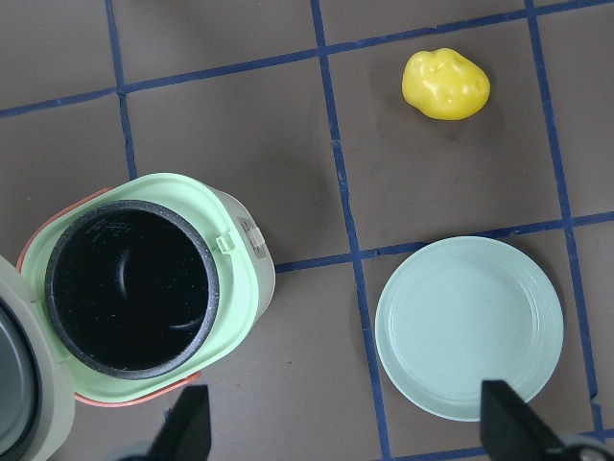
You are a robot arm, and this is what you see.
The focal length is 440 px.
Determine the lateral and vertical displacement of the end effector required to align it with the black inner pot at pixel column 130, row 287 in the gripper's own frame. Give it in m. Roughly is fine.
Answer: Aligning the claw with the black inner pot at pixel column 130, row 287 in the end effector's frame takes 0.20 m to the left and 0.03 m down.
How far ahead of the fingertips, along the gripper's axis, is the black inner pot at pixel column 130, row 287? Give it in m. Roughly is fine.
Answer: The black inner pot at pixel column 130, row 287 is 0.30 m ahead.
